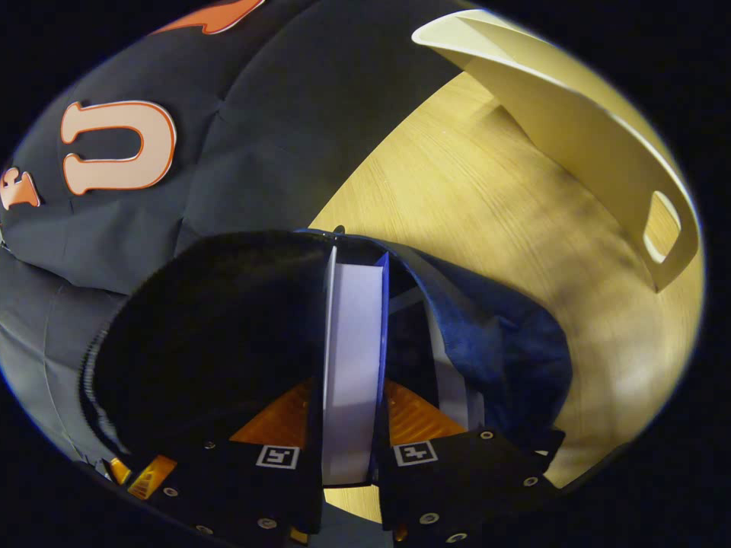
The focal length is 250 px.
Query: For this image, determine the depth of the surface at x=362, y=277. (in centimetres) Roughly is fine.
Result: 13 centimetres or so.
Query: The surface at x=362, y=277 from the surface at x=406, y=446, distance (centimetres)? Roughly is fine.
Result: My estimate is 10 centimetres.
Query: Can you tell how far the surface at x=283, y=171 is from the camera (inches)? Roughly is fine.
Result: Looks like 17 inches.
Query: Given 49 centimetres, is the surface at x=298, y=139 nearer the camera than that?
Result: yes
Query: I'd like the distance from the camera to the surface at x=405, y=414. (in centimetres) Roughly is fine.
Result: That's 10 centimetres.
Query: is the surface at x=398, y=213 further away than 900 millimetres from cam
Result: no
